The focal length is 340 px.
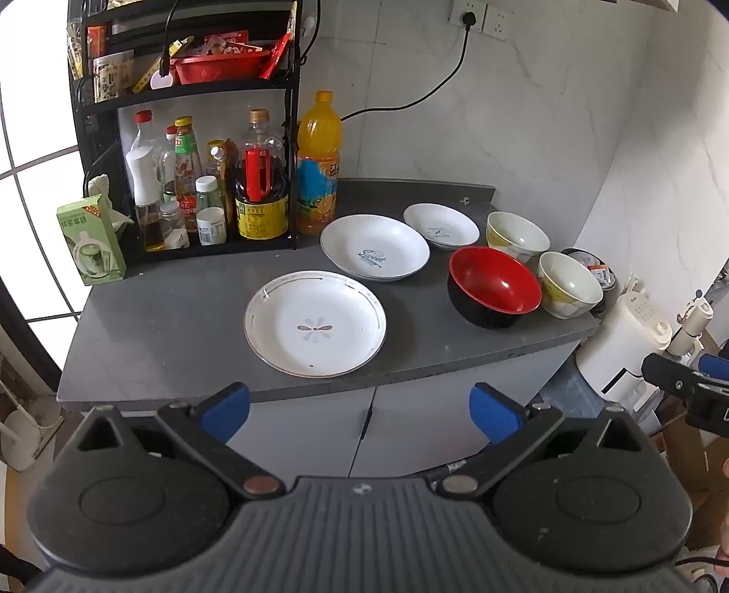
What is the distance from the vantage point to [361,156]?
2.482 ft

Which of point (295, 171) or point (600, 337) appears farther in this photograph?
point (600, 337)

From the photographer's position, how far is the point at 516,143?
81.8cm

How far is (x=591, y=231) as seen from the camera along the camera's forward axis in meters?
1.097

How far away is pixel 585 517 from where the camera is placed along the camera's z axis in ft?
0.140

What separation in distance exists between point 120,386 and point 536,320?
2.307 ft

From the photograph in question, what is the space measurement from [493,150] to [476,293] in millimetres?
489

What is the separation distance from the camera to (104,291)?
49.7 cm

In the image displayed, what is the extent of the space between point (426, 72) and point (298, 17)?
343 millimetres

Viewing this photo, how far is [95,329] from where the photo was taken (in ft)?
1.434

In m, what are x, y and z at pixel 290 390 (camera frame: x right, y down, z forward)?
(-0.095, 0.121, 0.445)

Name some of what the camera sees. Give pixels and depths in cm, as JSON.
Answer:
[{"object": "grey counter", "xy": [182, 319], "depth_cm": 48.2}, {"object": "smaller white plate", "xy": [441, 226], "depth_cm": 75.6}, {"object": "red-and-black bowl", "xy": [495, 287], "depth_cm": 58.8}, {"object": "flower-patterned plate", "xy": [315, 324], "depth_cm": 49.6}, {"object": "orange juice bottle", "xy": [319, 164], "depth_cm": 56.7}, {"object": "green carton", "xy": [91, 240], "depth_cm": 44.8}]

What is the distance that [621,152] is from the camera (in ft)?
2.886

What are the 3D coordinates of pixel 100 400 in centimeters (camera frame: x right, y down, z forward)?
(-36.1, 13.9, 35.8)

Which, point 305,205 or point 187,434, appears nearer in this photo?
point 187,434

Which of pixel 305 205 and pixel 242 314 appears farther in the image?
pixel 305 205

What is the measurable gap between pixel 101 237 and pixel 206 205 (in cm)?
20.5

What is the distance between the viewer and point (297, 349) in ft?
1.524
